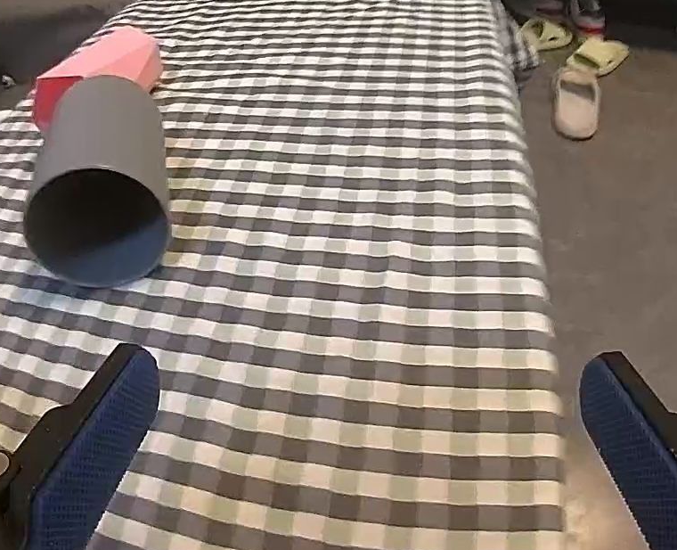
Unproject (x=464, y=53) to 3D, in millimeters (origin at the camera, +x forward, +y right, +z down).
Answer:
(388, 96, -168)

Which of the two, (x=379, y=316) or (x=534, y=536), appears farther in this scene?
(x=379, y=316)

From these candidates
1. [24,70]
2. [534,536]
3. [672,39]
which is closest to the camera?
[534,536]

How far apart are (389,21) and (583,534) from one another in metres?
0.653

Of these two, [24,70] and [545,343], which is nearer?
[545,343]

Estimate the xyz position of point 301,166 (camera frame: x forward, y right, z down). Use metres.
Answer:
(0.309, -0.021, -0.062)

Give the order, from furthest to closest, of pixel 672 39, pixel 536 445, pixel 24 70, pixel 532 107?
pixel 672 39 > pixel 532 107 > pixel 24 70 > pixel 536 445

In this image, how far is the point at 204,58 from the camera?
1.371 ft

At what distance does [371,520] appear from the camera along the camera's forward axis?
0.177 metres

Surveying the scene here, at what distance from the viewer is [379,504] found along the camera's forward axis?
18.0cm

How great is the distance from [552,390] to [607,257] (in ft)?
2.689

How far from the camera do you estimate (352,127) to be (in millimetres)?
331

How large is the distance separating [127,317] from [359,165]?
15.0 centimetres

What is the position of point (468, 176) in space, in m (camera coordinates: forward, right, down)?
(0.290, 0.071, -0.053)

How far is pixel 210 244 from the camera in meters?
0.273

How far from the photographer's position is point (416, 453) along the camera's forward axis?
19.2 centimetres

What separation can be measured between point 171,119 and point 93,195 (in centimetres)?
9.6

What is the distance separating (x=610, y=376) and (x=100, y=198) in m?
0.277

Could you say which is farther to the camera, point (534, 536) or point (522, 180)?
point (522, 180)

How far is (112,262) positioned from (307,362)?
0.119 meters

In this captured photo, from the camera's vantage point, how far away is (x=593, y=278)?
0.888m

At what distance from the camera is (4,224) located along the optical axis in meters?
0.298

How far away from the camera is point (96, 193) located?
0.291 m
